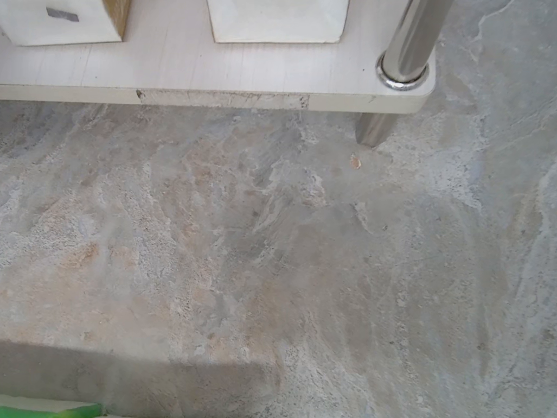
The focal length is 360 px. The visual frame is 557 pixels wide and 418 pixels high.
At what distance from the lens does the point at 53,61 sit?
0.259 meters

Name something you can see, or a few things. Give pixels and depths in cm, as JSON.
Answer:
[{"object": "tabletop", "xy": [336, 273], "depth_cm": 27.3}]

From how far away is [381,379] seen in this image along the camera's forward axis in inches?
9.73

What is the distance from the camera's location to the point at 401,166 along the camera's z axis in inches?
12.09

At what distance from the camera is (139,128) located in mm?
318

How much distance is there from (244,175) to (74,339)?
179 millimetres

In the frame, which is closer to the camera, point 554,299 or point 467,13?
point 554,299

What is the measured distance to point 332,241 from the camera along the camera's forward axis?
0.283 metres

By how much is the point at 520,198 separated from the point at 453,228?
5.3 cm

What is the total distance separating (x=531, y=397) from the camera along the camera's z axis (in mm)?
248

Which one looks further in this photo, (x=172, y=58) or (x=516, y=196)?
(x=516, y=196)

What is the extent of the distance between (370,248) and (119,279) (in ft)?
0.632

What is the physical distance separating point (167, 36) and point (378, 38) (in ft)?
0.471

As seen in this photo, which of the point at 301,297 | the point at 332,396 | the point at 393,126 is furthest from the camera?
the point at 393,126

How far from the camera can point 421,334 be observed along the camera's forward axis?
25.9cm

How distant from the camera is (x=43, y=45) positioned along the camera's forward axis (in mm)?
264

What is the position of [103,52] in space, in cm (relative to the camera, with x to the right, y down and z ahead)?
(-12.9, -10.6, 26.2)

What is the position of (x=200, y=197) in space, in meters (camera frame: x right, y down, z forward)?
(-0.066, -0.007, 0.294)
